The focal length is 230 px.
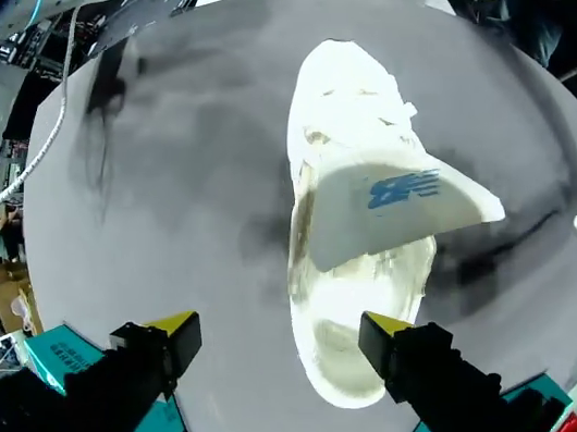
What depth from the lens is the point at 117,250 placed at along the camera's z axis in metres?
0.253

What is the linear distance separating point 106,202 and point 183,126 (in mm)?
164

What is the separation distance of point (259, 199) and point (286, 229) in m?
0.039

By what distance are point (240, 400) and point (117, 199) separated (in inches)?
12.69

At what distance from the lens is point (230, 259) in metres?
0.227

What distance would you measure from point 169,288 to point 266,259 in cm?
13.1

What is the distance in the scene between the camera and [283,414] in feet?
0.738

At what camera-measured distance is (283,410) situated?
0.737 feet

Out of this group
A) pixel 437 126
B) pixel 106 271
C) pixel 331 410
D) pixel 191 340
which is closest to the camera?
pixel 191 340

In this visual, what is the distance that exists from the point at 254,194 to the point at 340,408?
0.937 feet

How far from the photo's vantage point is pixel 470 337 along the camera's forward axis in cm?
18.8

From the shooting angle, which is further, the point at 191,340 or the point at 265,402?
the point at 265,402

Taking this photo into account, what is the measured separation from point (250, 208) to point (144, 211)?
14.1 cm

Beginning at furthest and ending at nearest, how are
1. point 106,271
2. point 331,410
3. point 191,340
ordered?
1. point 106,271
2. point 331,410
3. point 191,340

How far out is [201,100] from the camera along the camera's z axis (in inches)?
8.93

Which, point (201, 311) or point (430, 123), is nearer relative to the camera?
point (430, 123)

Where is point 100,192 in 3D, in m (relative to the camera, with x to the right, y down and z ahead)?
(-0.277, -0.041, 0.256)

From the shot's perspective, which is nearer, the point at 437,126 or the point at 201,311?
the point at 437,126

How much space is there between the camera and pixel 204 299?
23.4cm

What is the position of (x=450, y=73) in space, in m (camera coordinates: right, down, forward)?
(0.192, -0.177, 0.186)

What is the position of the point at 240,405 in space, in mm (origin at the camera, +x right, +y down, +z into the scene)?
(-69, 260, 234)

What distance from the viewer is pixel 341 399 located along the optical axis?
0.352 ft

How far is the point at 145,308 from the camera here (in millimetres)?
248
